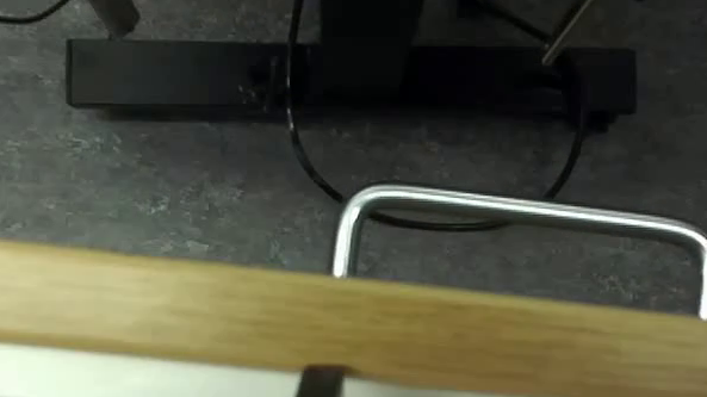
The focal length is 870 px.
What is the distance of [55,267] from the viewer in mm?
160

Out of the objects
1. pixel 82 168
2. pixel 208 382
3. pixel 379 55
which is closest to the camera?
pixel 208 382

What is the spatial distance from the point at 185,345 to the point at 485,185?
2.786 feet

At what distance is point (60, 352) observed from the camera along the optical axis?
0.508 feet

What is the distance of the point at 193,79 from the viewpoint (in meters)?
0.966

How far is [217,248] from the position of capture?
980 millimetres

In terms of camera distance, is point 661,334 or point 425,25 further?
point 425,25

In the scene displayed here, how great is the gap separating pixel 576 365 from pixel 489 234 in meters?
0.819

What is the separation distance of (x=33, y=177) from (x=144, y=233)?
0.135 meters

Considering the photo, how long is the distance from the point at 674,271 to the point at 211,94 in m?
0.547

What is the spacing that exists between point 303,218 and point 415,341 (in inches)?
32.80

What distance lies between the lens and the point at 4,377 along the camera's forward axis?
15.5 centimetres

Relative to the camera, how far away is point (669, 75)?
3.339 feet

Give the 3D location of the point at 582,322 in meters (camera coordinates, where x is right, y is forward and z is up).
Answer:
(0.043, 0.160, -0.023)

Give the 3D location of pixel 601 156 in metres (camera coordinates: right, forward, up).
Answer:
(0.284, 0.996, 0.047)

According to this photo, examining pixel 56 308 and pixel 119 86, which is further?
pixel 119 86

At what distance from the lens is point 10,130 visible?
999 mm

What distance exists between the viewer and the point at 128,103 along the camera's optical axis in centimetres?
96.1

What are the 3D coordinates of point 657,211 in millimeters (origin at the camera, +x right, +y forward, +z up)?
(347, 985, -15)

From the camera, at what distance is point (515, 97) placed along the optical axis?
0.972 m

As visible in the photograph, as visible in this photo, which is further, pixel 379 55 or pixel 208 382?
pixel 379 55

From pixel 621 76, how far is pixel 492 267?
25.5 centimetres

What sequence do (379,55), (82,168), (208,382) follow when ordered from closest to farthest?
(208,382), (379,55), (82,168)
